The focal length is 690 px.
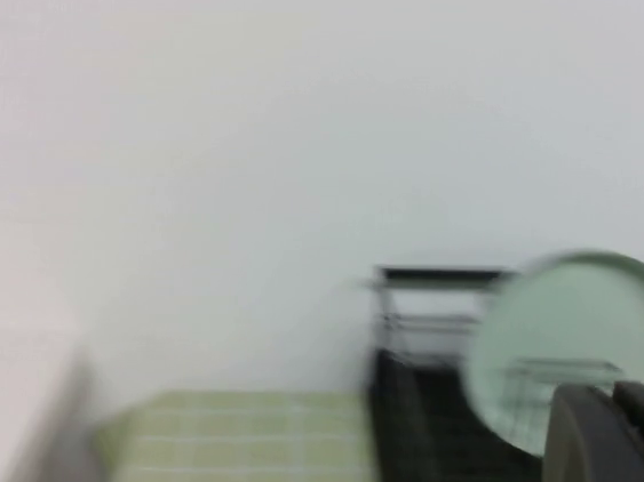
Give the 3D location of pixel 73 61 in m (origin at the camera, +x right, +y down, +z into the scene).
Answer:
(-0.211, -0.153, 0.600)

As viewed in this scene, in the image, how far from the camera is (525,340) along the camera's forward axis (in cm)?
62.0

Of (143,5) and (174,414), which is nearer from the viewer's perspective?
(143,5)

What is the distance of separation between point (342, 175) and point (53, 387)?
0.334 meters

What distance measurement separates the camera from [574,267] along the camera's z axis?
0.595 metres

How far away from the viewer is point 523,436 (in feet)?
2.040

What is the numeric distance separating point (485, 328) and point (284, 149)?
0.800 feet

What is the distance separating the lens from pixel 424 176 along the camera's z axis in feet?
2.129

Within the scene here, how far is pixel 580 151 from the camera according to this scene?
0.642 m

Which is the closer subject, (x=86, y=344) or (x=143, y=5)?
(x=143, y=5)

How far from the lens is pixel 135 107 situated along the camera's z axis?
0.617 meters

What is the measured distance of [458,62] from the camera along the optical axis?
607mm

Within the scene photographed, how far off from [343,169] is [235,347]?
22.4 cm

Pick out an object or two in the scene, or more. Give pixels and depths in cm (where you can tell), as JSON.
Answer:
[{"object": "rack", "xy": [413, 434]}, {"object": "plate", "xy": [579, 331], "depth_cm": 61.8}]

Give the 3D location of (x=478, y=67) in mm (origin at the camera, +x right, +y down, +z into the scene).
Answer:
(137, -152, 610)

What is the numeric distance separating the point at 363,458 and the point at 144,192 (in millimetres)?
325

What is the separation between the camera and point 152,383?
73.9cm
